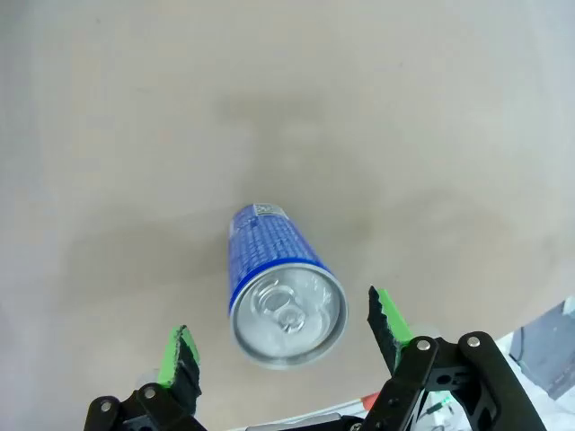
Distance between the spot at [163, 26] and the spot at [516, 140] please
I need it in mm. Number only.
358

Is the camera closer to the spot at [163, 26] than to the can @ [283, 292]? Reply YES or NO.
NO

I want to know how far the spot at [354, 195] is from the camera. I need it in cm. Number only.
26.9

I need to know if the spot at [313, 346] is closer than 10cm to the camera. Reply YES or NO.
NO

